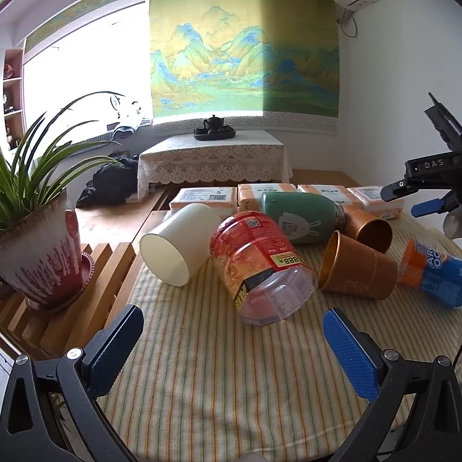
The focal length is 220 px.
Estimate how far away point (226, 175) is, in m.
1.02
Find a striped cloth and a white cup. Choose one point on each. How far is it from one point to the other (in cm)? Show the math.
Striped cloth: pixel (207, 385), depth ≈ 16.1 cm
White cup: pixel (174, 251), depth ≈ 22.5 cm
Gap across the image ≈ 12.3 cm
Depth gap = 22.5 − 16.1 = 6.4 cm
Distance = √(gap across the image² + depth gap²) = √(12.3² + 6.4²) = 13.9 cm
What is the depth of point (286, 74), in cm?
125.3
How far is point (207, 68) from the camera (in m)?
1.22
